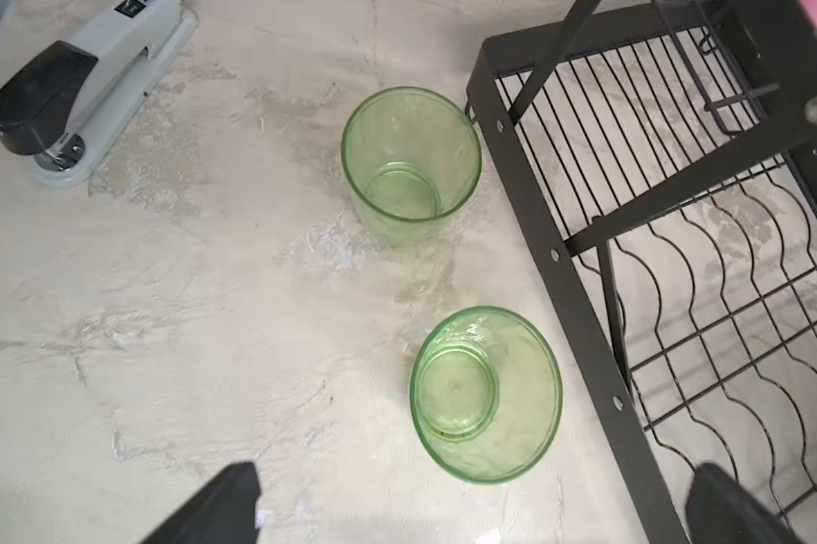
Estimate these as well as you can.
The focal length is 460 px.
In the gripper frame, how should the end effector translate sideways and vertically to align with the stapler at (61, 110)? 24.5cm left, 2.2cm up
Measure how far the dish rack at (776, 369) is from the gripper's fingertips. around 38.0cm
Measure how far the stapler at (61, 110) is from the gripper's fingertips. around 32.5cm
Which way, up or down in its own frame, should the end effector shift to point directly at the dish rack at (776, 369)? down
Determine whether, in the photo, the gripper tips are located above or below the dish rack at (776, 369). below
